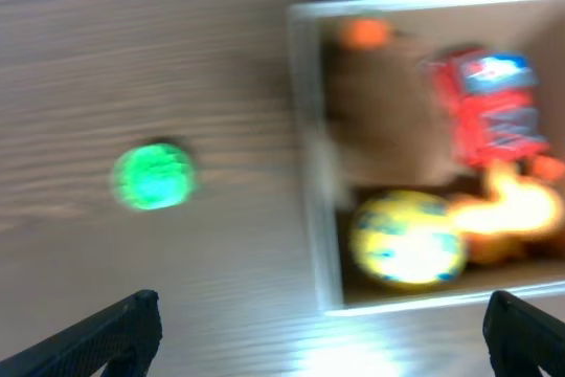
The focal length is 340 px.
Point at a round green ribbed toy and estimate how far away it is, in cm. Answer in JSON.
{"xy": [153, 172], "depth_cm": 26.9}
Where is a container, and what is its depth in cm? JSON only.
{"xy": [560, 30], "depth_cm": 23.5}
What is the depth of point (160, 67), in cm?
30.3
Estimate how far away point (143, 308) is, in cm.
8.8
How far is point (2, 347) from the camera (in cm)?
28.2
